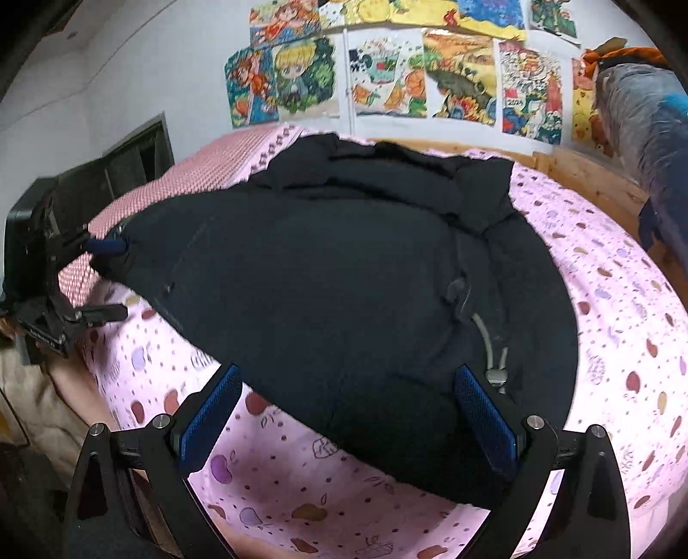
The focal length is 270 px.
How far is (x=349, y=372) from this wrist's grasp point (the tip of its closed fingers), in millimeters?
5

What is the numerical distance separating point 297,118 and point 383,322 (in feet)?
3.356

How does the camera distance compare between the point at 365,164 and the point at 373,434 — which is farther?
the point at 365,164

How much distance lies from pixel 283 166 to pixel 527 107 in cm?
86.8

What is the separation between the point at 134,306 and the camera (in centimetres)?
19.4

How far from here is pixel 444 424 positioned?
104mm

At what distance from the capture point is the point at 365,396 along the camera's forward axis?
0.122 meters

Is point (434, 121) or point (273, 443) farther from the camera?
point (434, 121)

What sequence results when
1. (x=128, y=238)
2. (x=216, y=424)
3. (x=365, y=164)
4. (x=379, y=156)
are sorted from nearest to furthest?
1. (x=216, y=424)
2. (x=128, y=238)
3. (x=365, y=164)
4. (x=379, y=156)

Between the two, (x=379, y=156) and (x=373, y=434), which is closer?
(x=373, y=434)

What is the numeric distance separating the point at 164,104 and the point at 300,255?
153.3 centimetres

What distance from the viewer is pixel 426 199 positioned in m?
0.315

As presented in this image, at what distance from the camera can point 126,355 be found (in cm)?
15.8

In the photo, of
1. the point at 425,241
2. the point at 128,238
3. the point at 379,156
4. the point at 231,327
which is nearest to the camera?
the point at 231,327

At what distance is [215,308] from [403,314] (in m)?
0.117

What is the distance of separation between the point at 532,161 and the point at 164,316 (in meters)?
1.034

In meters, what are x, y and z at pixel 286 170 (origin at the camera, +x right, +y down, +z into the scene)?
(-0.110, -0.226, 0.454)

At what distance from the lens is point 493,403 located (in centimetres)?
7.7

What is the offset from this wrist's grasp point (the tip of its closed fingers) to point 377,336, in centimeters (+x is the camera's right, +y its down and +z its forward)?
(1.6, -1.2, 1.1)

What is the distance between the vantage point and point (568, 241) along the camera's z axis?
24.5cm

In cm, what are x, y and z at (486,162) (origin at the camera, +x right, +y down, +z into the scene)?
(28.8, -26.1, 43.8)

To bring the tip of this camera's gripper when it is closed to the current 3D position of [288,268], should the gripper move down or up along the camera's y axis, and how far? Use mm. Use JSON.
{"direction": "up", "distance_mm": 51}

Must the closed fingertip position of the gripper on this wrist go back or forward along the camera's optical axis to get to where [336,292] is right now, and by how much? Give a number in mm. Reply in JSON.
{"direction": "forward", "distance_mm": 26}

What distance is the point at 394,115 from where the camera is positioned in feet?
2.553

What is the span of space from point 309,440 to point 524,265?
0.209m

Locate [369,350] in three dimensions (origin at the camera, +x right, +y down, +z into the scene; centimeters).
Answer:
(1.3, 3.1, 13.6)

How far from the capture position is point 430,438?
0.102m
